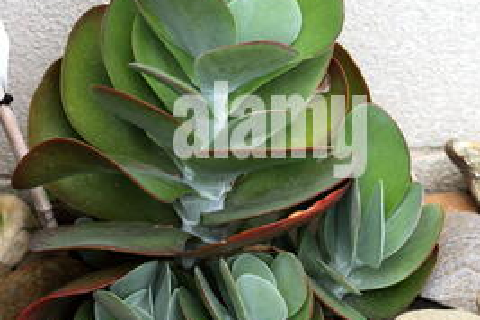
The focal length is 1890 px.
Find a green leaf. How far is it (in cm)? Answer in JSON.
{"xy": [114, 238], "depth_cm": 150.2}
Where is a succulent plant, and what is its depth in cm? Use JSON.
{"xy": [175, 62], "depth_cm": 151.9}
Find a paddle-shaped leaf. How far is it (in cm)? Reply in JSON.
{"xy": [184, 9], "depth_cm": 144.8}
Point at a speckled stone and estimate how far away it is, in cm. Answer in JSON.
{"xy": [473, 261], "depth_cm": 163.0}
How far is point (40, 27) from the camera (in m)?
1.705
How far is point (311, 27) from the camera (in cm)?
153.3
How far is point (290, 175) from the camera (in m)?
1.540
